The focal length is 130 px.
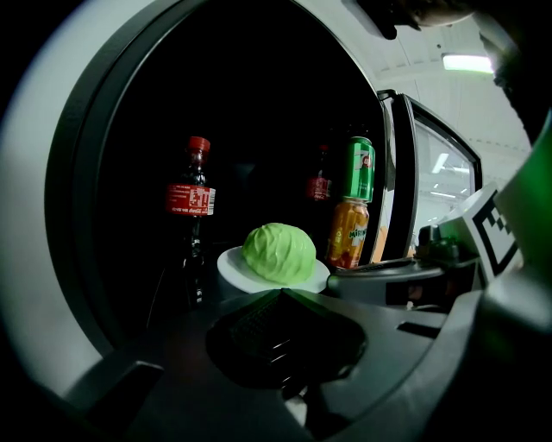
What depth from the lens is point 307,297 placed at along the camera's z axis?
83 millimetres

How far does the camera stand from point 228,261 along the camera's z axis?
0.15m

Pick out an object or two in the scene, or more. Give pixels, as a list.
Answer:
- white ceiling (415, 77)
- long light strip (465, 63)

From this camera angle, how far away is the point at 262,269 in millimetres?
131

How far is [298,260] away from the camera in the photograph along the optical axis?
13.0 cm

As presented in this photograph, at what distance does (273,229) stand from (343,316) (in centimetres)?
10.6

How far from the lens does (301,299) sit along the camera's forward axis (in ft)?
0.27

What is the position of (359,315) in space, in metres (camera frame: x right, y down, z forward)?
(0.041, 0.047, 0.050)

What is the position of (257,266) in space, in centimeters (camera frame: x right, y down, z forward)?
(-2.1, 4.8, 13.3)

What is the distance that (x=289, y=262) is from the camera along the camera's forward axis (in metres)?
0.13

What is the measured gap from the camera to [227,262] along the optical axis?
14.6 centimetres

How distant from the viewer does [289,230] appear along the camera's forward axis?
5.64 inches

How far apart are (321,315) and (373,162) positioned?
0.25m
